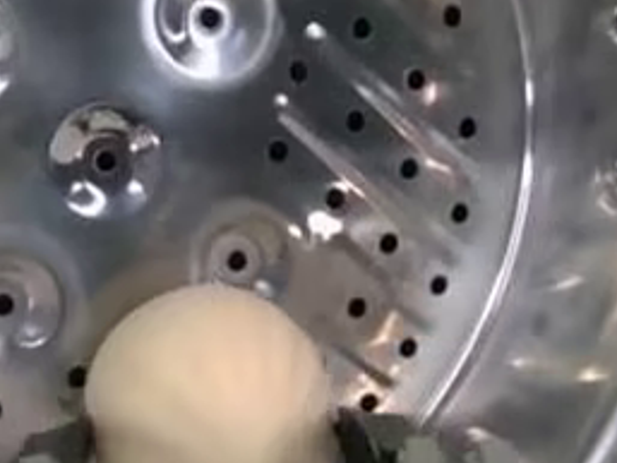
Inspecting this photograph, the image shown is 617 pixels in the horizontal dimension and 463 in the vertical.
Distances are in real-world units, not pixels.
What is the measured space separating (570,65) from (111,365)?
16.1cm

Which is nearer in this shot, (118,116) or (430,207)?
(118,116)

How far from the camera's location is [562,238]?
0.254 m

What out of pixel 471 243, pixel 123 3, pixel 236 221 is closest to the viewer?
pixel 123 3

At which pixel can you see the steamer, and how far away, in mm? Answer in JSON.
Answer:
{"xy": [558, 161], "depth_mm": 257}

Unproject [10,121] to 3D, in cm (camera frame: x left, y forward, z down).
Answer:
(8.2, 21.0, -3.1)

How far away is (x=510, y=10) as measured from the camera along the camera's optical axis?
0.256 metres

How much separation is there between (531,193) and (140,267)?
0.416 ft

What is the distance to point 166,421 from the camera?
223 millimetres

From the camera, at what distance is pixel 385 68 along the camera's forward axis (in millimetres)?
252

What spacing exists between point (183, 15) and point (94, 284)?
0.269ft

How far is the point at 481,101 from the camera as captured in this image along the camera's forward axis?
261mm

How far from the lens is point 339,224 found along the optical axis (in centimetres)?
25.4

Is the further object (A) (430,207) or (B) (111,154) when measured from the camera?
(A) (430,207)

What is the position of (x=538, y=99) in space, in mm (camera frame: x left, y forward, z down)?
(-69, 259, -40)

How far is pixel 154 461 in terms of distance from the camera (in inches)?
8.68

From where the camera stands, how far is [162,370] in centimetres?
22.6

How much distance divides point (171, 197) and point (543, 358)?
0.413ft
